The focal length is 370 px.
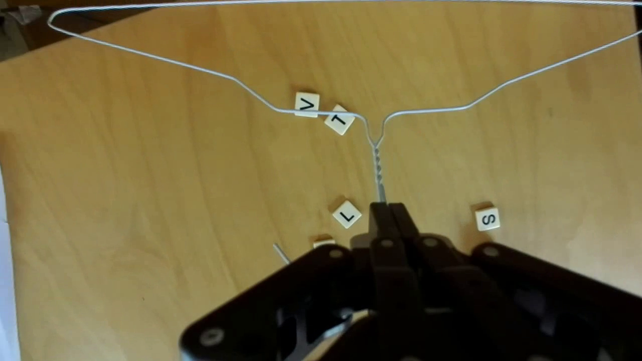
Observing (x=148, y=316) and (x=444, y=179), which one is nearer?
(x=444, y=179)

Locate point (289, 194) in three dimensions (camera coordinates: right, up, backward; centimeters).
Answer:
(-2.9, -1.0, -32.1)

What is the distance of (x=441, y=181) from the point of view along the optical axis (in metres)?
0.32

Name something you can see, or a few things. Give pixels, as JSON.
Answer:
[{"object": "hanger", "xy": [374, 146]}]

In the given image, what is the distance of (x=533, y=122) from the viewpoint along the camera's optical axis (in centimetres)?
31.0

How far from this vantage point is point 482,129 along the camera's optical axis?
1.020 ft

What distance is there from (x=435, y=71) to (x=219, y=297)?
276mm

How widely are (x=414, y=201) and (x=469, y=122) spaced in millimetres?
81

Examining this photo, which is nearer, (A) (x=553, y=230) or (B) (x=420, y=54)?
(B) (x=420, y=54)

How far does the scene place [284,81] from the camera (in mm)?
301

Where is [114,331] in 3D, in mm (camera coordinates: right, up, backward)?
(-198, -141, -348)

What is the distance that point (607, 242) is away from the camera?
1.080 feet

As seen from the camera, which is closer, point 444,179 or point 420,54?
point 420,54

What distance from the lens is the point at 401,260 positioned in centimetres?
11.4

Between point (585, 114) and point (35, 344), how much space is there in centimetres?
53.8

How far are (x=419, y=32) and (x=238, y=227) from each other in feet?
0.73

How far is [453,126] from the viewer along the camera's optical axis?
31.0cm

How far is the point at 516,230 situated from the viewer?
32.8 centimetres
